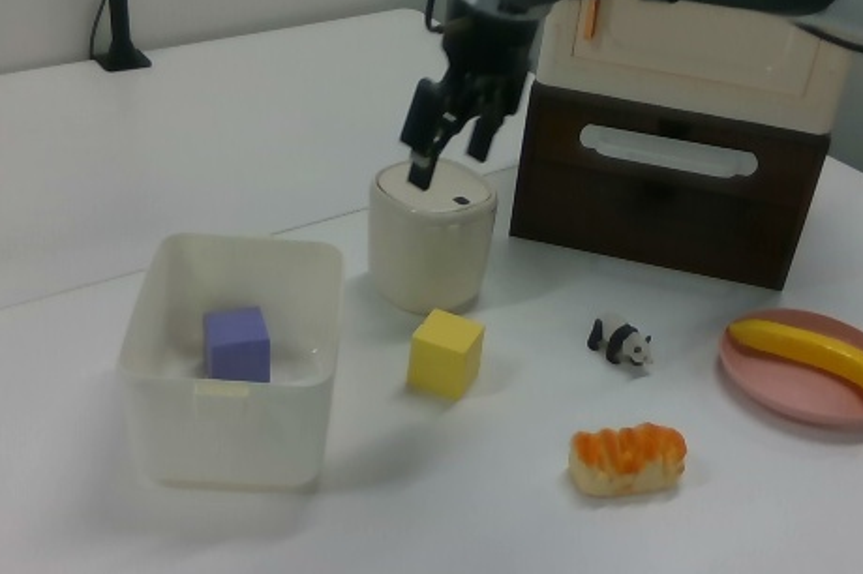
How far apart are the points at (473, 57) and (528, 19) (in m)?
0.057
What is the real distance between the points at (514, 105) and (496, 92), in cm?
6.7
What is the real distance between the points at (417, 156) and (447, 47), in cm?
9.6
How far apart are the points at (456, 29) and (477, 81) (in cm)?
5.2
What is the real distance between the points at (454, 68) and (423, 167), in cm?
9.0
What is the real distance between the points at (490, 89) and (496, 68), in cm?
5.0
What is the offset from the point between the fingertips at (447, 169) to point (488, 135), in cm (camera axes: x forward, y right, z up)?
1.3, 3.8, 3.2
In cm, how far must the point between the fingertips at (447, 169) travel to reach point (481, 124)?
5.5
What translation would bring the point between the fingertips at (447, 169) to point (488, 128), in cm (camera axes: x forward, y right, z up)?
1.0, 3.8, 3.9
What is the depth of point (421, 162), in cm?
97.8
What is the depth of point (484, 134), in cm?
105.0
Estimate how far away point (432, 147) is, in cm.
96.5
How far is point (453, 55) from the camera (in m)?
0.940
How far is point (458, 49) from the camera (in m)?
0.934
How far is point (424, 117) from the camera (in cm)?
93.8
